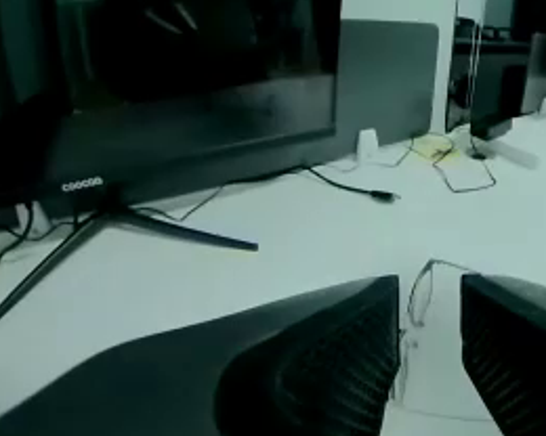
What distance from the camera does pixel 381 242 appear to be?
398mm

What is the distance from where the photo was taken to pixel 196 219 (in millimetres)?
490

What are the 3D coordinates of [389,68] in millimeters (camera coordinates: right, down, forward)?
(189, -262, 491)

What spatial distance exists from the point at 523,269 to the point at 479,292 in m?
0.314

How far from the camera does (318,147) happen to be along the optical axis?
552mm

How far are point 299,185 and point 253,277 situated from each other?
199 millimetres

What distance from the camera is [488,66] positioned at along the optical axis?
0.956 meters

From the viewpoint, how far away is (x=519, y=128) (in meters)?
0.612

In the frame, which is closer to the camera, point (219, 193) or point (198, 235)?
point (198, 235)

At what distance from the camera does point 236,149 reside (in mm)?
409

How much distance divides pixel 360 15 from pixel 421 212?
515mm

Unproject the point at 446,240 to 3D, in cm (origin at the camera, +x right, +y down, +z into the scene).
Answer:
(21.4, 3.8, 37.4)

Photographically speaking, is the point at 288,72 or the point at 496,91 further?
the point at 496,91

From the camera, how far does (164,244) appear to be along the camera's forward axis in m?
0.453

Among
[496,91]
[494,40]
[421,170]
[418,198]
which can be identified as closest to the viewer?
[418,198]

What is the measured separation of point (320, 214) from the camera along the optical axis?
46.6cm

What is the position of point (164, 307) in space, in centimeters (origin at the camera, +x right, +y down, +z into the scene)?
(-11.6, 9.5, 37.2)

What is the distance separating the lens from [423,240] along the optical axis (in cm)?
38.4

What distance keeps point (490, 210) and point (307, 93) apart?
1.042 ft

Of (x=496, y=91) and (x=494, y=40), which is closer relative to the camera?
(x=494, y=40)

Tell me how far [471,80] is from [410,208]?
908 mm

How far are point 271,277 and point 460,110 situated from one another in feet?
3.640

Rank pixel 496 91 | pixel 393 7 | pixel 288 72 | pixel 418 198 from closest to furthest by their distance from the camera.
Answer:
pixel 288 72
pixel 418 198
pixel 393 7
pixel 496 91
